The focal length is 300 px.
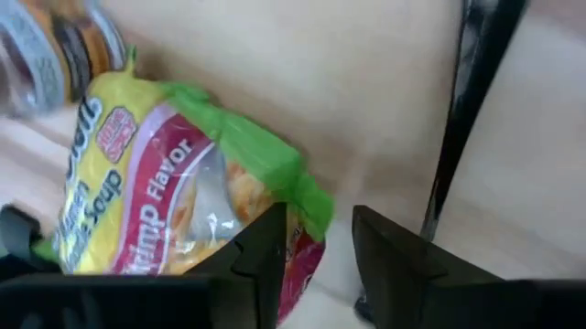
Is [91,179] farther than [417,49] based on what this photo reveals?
Yes

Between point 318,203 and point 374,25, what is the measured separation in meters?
0.062

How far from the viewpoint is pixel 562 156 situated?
8.8cm

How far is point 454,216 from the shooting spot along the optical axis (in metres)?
0.108

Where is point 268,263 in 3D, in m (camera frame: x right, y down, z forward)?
(-0.006, 0.023, 0.069)

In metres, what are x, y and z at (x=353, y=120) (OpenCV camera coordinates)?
(0.021, -0.016, 0.102)

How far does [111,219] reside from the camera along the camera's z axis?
112mm

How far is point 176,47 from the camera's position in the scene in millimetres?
109

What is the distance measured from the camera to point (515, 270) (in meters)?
0.111

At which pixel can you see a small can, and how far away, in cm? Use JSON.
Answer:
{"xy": [55, 46], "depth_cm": 9.7}

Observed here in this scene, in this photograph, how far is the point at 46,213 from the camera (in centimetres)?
19.7

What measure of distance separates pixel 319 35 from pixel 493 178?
0.242 ft

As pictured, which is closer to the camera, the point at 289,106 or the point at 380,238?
the point at 380,238

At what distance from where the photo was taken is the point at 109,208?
11.2cm

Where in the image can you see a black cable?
[467, 120]

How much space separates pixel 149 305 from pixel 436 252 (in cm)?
6.0

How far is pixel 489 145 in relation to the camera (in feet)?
0.304

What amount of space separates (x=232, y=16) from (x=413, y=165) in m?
0.080
